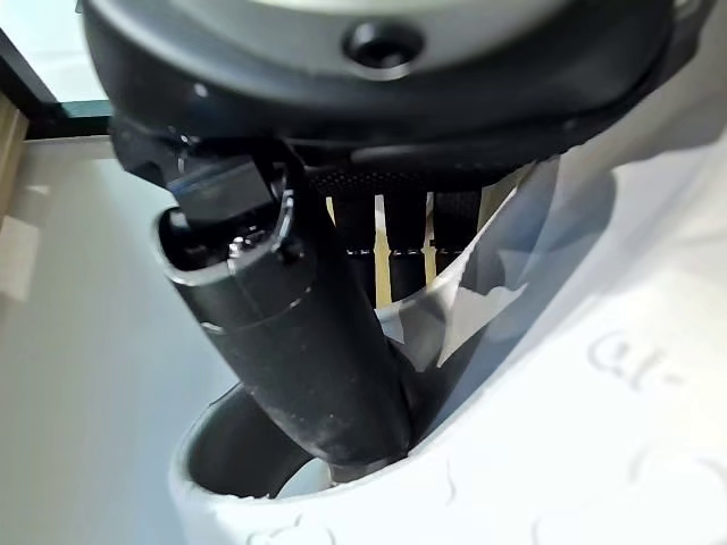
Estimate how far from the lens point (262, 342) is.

5.6 cm

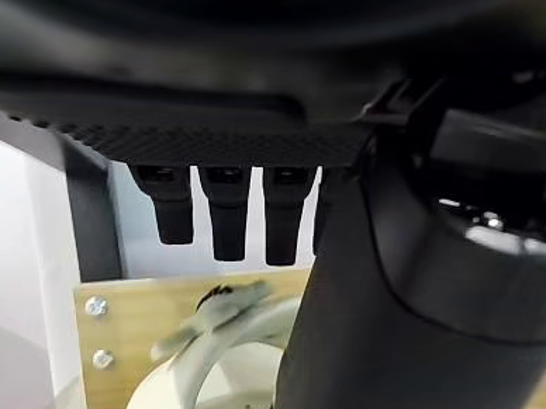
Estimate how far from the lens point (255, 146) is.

7.9 cm

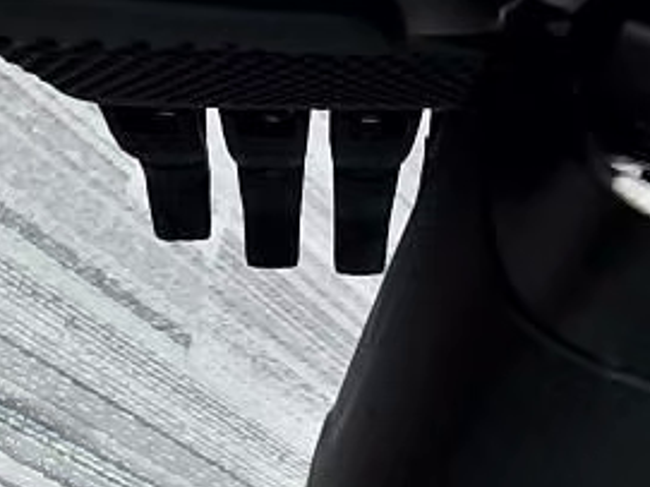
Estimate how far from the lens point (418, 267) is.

6.7 cm

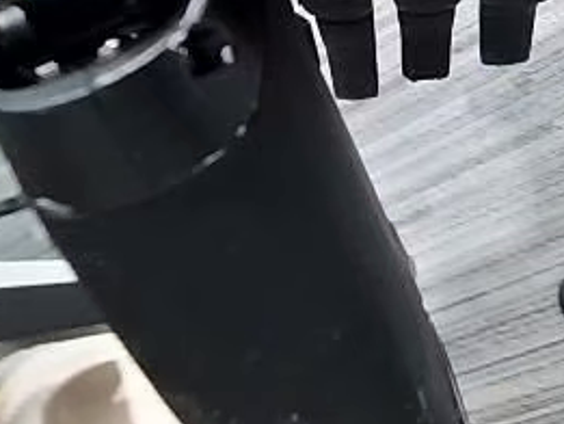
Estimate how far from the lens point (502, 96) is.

63.9 cm

